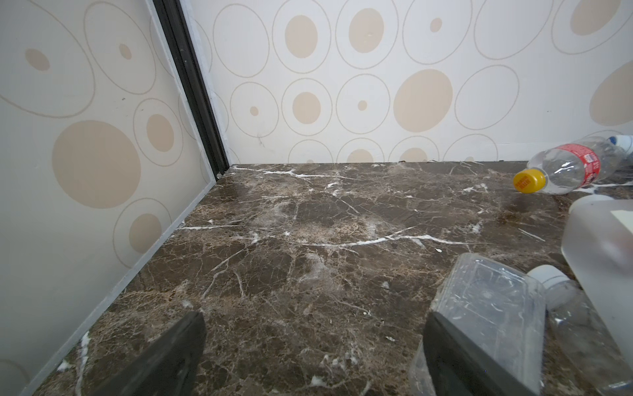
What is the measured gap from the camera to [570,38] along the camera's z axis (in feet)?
1.15

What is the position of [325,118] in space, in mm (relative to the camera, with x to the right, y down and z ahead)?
(23, -154, 457)

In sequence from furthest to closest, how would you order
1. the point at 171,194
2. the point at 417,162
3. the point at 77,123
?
the point at 417,162, the point at 171,194, the point at 77,123

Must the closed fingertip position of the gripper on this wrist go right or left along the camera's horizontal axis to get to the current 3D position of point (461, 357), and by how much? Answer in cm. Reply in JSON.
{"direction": "right", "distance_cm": 4.9}

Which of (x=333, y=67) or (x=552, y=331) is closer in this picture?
(x=552, y=331)

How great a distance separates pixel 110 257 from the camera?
11.71 inches

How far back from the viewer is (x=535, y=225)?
0.28 m

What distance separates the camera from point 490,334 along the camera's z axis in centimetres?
13.8

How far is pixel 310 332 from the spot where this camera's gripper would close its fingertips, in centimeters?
12.1

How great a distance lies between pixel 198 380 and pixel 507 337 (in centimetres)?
22.2

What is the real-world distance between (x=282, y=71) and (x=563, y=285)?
0.46 metres

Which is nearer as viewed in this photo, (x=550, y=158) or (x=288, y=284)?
(x=288, y=284)

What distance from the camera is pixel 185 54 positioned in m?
0.40

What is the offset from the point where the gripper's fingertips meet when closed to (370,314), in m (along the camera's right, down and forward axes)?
(0.054, 0.051, 0.112)

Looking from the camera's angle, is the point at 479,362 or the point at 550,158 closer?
the point at 479,362

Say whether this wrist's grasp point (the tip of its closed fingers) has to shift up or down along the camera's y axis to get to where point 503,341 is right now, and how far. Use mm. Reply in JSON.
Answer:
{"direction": "down", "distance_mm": 31}

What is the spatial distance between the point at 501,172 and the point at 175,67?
1.989 feet

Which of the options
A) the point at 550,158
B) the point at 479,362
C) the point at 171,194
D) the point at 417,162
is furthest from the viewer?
the point at 417,162

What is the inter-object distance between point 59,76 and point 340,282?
373 millimetres

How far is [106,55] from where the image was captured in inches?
11.47

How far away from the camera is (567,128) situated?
41.4 cm

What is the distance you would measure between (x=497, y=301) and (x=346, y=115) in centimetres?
37.7

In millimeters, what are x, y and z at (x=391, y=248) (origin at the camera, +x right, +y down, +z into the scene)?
(94, 57, 267)

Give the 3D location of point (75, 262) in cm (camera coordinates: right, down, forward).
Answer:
(-28.0, 7.0, 25.9)

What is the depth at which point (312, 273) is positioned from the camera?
0.25 metres

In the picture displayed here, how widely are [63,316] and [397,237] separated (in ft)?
1.30

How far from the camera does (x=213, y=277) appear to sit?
0.834ft
